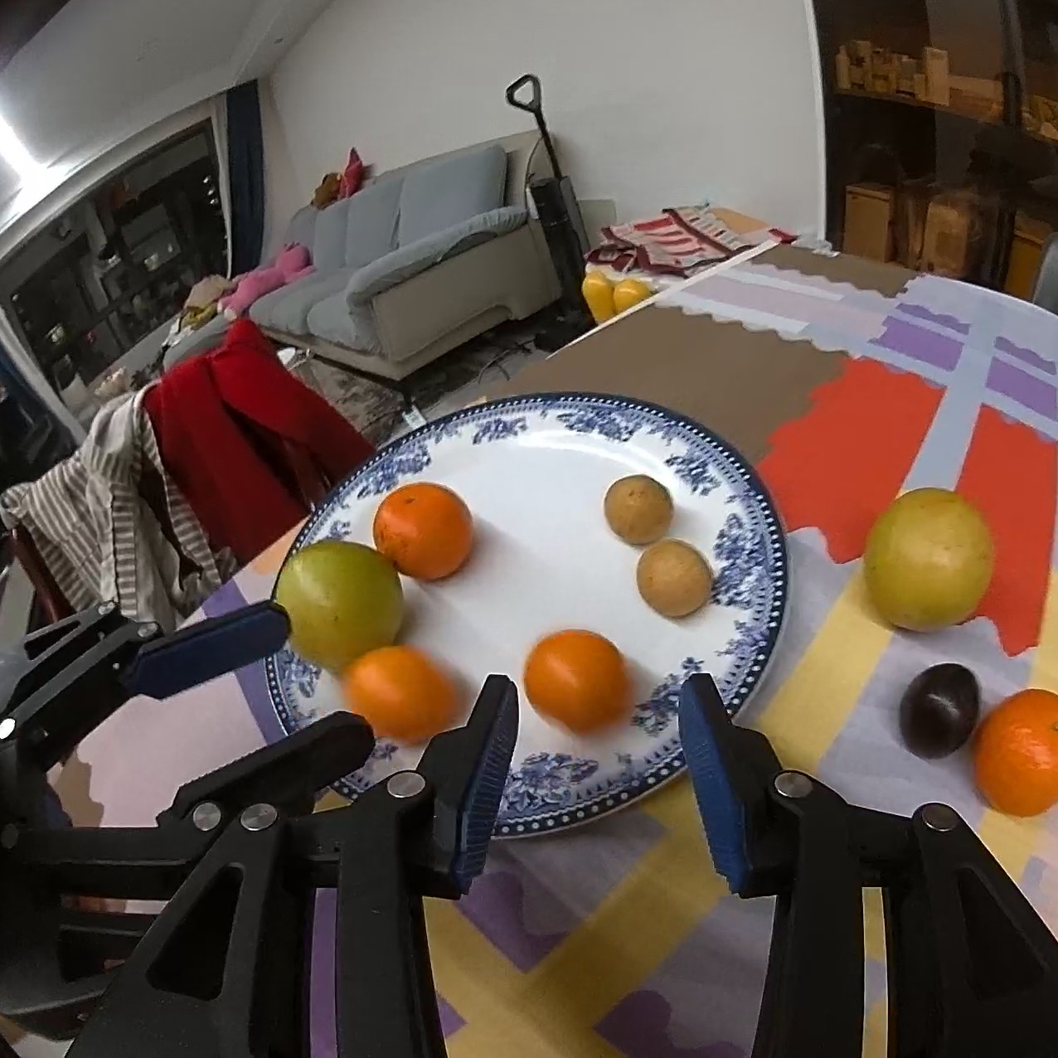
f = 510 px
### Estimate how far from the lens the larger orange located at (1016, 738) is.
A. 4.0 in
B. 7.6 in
A. 4.0 in

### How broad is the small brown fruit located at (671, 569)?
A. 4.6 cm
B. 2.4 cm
B. 2.4 cm

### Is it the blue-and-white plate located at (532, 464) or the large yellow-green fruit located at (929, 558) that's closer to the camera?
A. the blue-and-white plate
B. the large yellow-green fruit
B. the large yellow-green fruit

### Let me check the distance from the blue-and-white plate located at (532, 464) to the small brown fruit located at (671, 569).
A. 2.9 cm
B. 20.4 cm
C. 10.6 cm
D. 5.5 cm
C. 10.6 cm

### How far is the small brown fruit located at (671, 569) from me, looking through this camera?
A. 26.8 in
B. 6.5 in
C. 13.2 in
B. 6.5 in

